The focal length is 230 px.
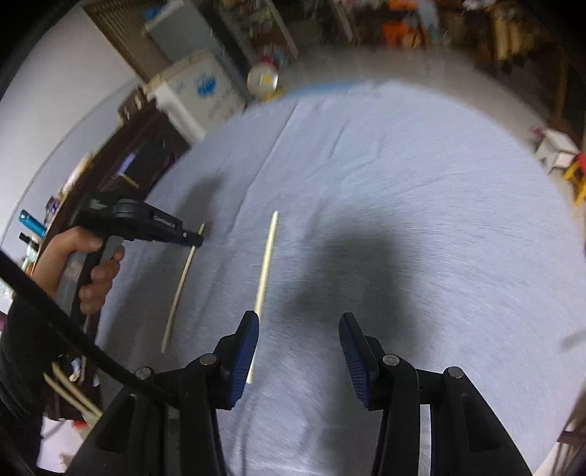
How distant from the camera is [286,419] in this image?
172mm

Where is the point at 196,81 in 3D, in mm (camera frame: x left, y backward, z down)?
(801, -1248, -1418)

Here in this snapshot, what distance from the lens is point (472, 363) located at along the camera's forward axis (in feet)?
0.44

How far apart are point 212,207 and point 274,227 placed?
14.0 centimetres

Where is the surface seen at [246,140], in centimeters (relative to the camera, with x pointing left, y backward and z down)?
(10.6, -42.0, -24.7)

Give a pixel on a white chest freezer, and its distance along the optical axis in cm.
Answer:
(197, 95), 127.7 cm

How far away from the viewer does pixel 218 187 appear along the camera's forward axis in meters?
0.37

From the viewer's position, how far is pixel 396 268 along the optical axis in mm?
201

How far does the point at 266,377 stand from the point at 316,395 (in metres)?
0.05

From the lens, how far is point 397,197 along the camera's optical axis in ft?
0.77

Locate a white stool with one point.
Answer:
(555, 150)

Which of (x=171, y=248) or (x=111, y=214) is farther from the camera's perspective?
(x=171, y=248)

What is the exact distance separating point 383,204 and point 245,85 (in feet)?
9.15

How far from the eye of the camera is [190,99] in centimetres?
119.4

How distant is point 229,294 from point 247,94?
2.75m

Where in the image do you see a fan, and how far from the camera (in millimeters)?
[262, 78], 1708 millimeters

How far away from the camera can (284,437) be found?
16.4cm

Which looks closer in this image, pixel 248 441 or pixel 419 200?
pixel 248 441

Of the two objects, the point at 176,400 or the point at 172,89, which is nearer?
the point at 176,400

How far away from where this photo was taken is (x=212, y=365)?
0.246ft
